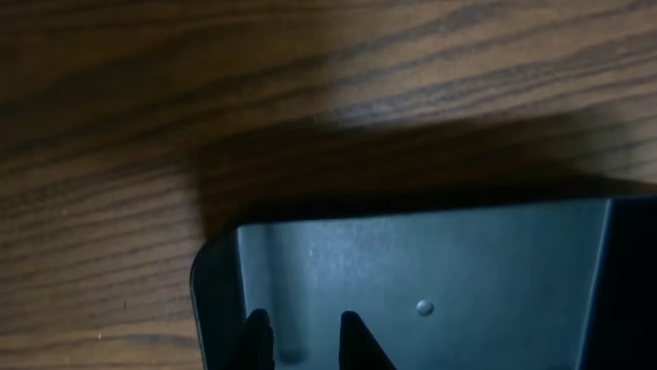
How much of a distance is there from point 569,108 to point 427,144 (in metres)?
0.061

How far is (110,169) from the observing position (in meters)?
0.156

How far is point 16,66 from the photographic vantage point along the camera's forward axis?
0.142 meters

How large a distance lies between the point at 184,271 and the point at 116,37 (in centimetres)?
9.7

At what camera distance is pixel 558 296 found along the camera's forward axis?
0.640 ft

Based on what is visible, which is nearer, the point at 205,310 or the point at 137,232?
the point at 205,310

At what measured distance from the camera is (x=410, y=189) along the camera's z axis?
0.172m

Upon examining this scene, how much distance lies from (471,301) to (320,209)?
86 mm

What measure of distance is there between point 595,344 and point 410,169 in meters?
0.127

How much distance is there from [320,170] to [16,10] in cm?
12.4

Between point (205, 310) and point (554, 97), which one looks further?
point (554, 97)

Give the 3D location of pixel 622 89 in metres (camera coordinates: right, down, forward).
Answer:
(0.121, -0.039, 0.175)

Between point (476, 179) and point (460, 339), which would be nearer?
point (476, 179)

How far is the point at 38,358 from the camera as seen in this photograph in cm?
17.6

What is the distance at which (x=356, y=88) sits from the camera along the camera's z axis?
159mm

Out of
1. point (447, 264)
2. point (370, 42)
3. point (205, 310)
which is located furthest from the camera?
point (447, 264)

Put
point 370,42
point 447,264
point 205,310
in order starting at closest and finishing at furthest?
1. point 205,310
2. point 370,42
3. point 447,264

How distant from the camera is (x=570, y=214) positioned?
18.3 centimetres

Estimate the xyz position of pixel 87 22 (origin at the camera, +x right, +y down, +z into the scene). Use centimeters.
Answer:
(-8.7, -5.9, 14.1)

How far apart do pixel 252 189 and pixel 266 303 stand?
0.052 m

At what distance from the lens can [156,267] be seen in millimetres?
170

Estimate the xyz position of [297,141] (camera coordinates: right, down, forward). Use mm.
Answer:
(-12, -17, 161)

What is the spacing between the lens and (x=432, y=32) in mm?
158
